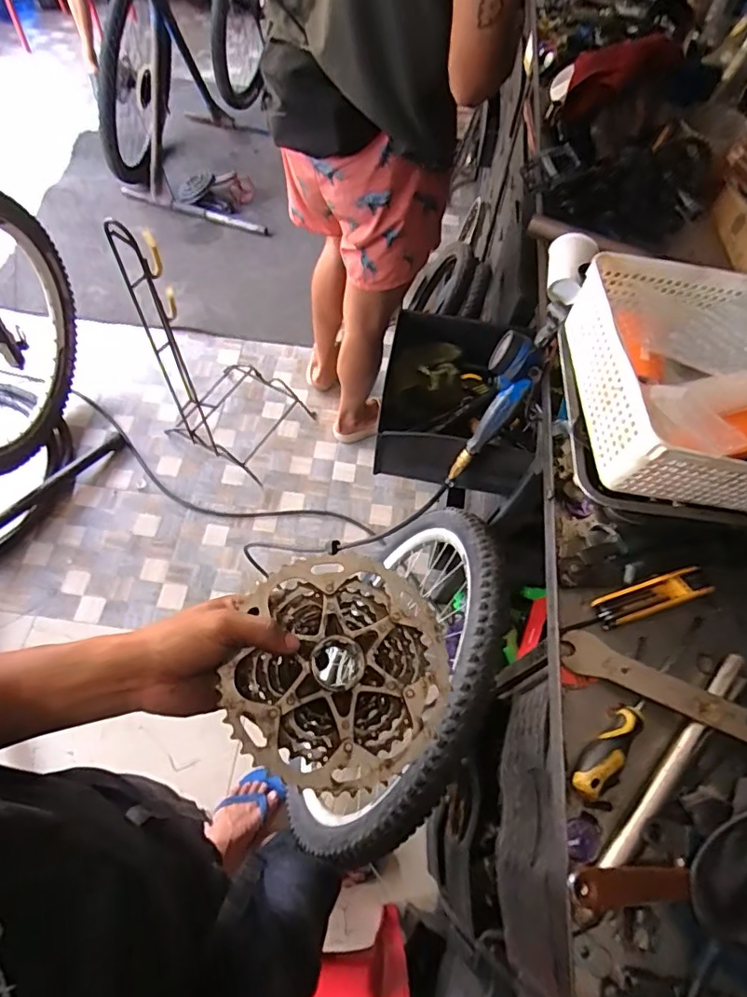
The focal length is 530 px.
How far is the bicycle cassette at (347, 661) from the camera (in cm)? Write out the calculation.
Edges: (336, 555), (336, 796)
Real size ≈ 19.2 cm
Size in the image = 796 - 555 = 241 px
Depth = focal length × real size / size in the image = 530 × 19.2 / 241 = 42.2 cm
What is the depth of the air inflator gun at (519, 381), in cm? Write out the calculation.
Edges: (553, 281), (449, 487)
Real size ≈ 34.8 cm
Size in the image = √((553 - 449)² + (487 - 281)²) = 231 px
Depth = focal length × real size / size in the image = 530 × 34.8 / 231 = 79.8 cm
